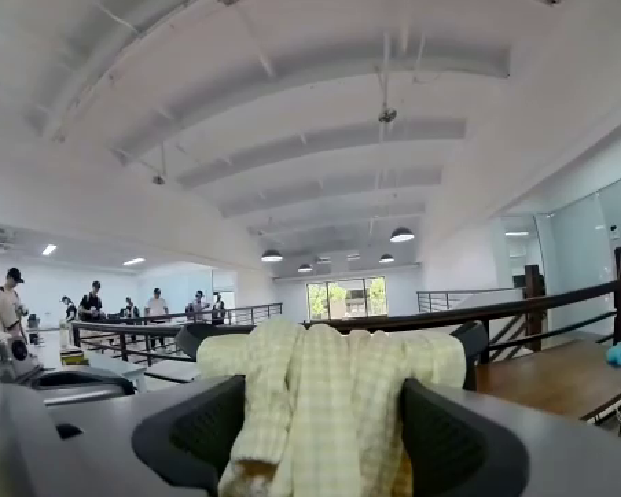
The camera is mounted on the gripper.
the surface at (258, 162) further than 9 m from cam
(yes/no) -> No.
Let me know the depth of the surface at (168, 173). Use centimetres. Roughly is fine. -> It's about 378 cm away.
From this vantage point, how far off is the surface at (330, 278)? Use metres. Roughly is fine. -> Estimated at 6.54 m.
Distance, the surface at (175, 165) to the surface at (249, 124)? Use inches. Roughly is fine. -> roughly 70 in
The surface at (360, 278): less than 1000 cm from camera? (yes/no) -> Yes.
